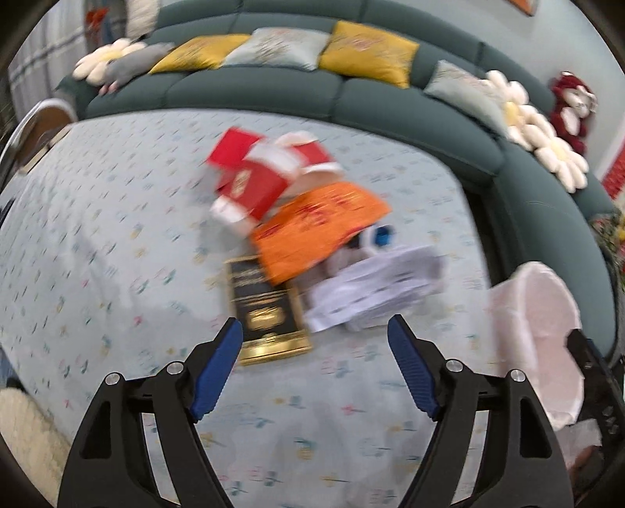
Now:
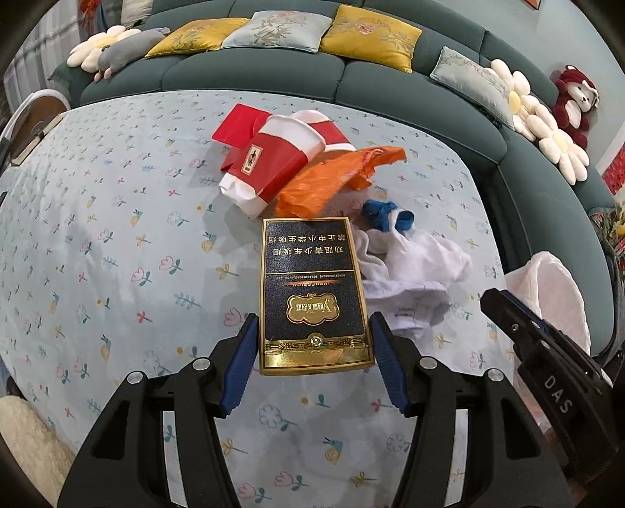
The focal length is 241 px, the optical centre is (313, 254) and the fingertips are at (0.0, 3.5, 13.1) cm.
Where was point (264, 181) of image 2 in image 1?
[250, 202]
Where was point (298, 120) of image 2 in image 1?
[283, 144]
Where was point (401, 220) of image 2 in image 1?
[382, 235]
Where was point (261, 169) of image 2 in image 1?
[248, 191]
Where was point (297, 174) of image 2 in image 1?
[281, 195]
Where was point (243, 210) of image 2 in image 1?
[234, 228]
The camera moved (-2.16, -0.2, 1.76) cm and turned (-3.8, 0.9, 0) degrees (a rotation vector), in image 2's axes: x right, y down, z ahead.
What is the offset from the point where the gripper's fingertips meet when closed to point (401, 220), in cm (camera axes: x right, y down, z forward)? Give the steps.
Same point in image 1: (382, 235)
Lens distortion: too large to triangulate
Depth by eye ≈ 22.1 cm
Right of the camera ≈ 8.5 cm
Down from the camera ≈ -3.2 cm
From the fingertips = (right, down, depth) - fingertips = (8.5, -3.2, 22.1) - (0.0, 3.5, 13.1) = (8.5, -6.7, 9.0) cm
Between the fingers? no
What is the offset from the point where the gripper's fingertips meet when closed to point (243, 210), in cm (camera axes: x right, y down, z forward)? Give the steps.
Same point in image 1: (234, 228)
Lens distortion: too large to triangulate
Depth by eye ≈ 18.3 cm
Right of the camera ≈ -5.5 cm
Down from the camera ≈ -3.5 cm
From the fingertips = (right, down, depth) - fingertips = (-5.5, -3.5, 18.3) - (0.0, 3.5, 13.1) = (-5.5, -7.0, 5.2) cm
Between the fingers? no
